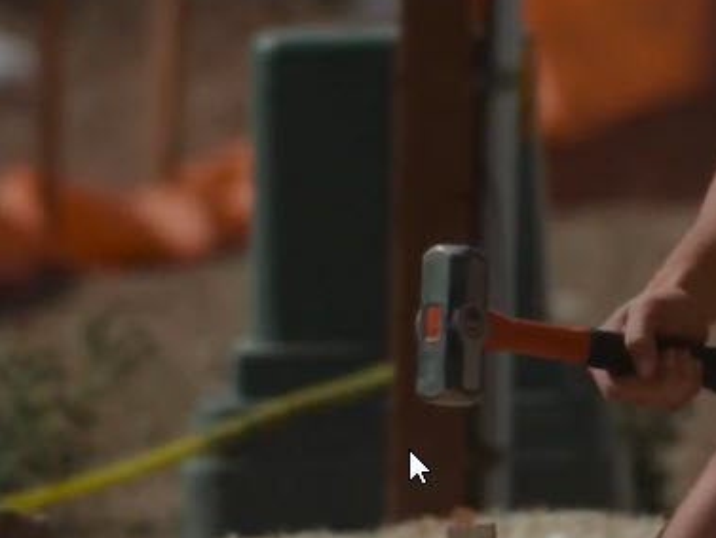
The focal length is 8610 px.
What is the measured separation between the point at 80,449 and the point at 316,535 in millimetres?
5057

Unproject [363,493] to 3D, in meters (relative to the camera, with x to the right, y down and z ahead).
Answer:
(0.01, 0.44, 16.76)

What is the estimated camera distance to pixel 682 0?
4207 cm

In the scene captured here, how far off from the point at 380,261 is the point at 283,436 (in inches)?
19.9

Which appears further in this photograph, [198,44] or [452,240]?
[198,44]

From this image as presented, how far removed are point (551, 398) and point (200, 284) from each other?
12602mm

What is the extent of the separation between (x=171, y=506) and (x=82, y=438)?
0.48 meters

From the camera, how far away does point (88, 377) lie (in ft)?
67.0

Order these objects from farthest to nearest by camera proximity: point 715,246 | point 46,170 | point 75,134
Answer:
point 75,134
point 46,170
point 715,246

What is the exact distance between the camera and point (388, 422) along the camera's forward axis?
54.4 feet

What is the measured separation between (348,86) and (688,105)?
81.5ft

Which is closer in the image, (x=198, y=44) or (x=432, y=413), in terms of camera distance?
(x=432, y=413)

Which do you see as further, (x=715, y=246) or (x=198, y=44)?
(x=198, y=44)

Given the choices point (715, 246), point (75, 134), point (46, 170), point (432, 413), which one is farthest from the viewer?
point (75, 134)

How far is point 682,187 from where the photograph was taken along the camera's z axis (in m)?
38.4

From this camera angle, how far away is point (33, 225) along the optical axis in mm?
29730

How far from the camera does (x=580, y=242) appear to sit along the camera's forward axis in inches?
1260

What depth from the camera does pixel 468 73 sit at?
49.2 ft

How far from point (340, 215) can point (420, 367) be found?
773 cm

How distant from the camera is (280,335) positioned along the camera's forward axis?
676 inches

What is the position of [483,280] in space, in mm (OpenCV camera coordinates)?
(137, 12, 9448)

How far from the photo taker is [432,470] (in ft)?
48.2

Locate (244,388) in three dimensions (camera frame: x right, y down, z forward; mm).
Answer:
(-227, 238, 17165)
